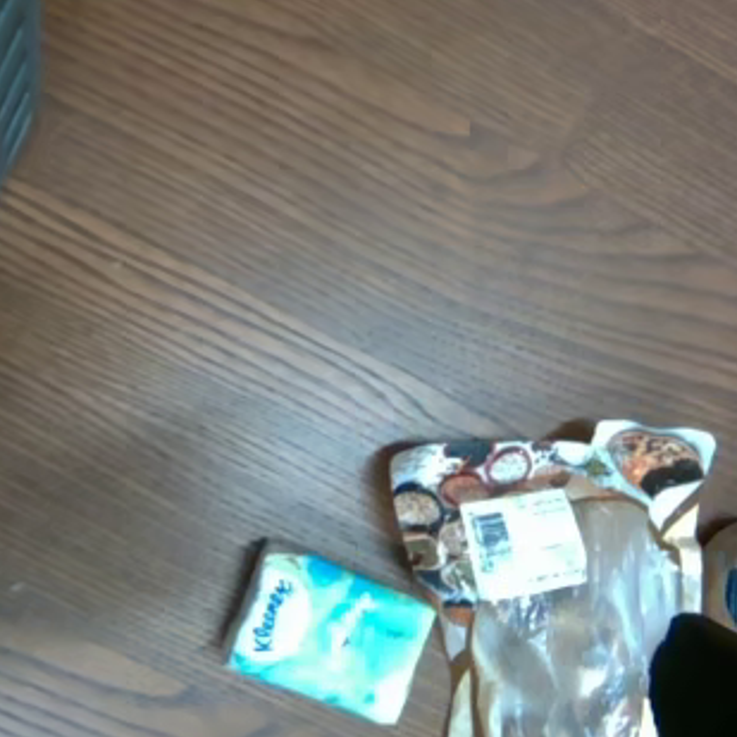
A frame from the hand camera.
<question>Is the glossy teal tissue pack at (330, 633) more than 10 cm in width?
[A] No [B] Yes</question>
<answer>A</answer>
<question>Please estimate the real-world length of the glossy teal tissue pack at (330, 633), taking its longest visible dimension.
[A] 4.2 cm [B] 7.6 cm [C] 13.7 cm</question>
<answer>B</answer>
